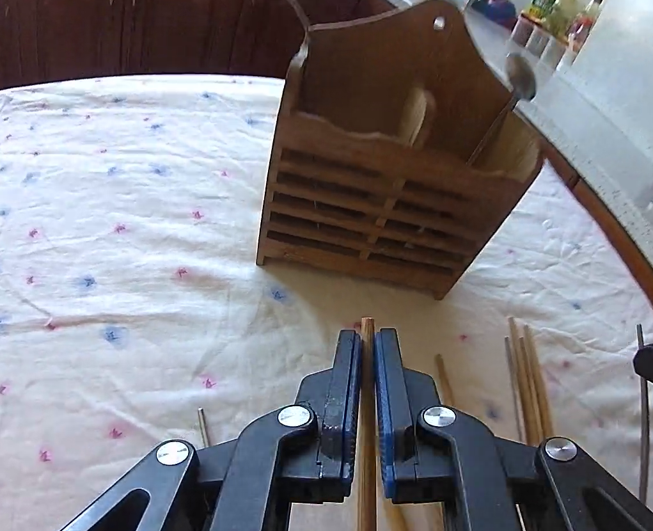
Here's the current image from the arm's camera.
Seen from the camera, the surface at (611,10) lies at a depth of 22.8 inches.
Of the surface at (623,363) and the surface at (98,20), the more remote from the camera is the surface at (98,20).
The surface at (449,258) sits 10.1 inches from the camera.
From the viewpoint of this photo, the surface at (240,25) is 39.7 inches away.
The distance from the camera to the surface at (497,265) comes out to 13.0 inches.
